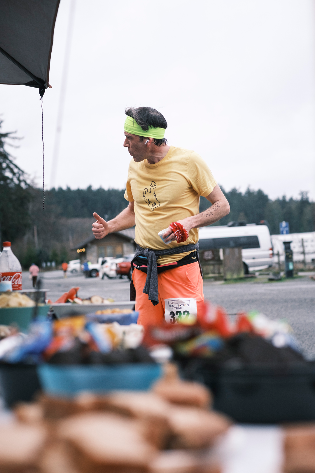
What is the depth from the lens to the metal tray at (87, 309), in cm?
190.5
